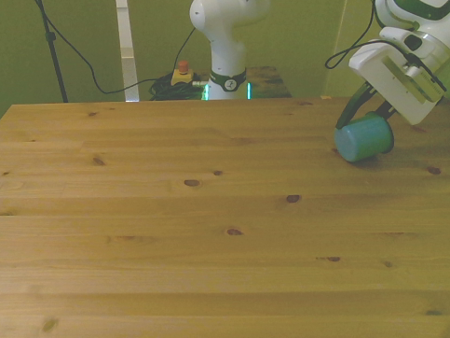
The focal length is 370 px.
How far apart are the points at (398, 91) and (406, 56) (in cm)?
7.1
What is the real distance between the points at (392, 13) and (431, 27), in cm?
7.5
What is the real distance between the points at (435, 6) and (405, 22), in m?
0.08
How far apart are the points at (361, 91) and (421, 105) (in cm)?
12.3
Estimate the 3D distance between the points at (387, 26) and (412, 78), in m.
0.15
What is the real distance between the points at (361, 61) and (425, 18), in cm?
13.1
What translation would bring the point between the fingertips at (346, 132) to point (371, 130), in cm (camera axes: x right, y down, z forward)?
4.6, -0.4, -0.9
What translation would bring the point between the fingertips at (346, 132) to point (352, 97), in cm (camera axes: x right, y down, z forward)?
0.3, -6.8, -2.1
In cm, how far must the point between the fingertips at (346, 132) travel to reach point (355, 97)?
7.3
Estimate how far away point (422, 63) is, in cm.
66.1
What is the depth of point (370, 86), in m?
0.69
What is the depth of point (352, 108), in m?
0.71
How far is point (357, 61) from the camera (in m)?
0.68
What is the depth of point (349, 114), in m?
0.71
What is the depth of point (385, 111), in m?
0.72
